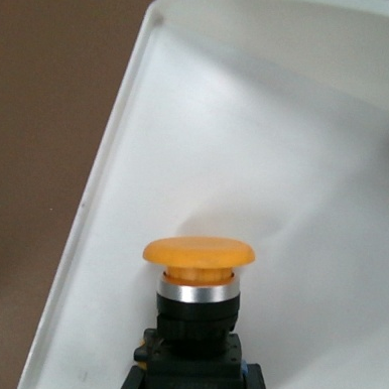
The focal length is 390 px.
What's the depth to the button at pixel [198, 253]?
Its depth is about 164 mm.

How long does the button at pixel [198, 253] measure from end to end?
Around 45 mm, longest side.

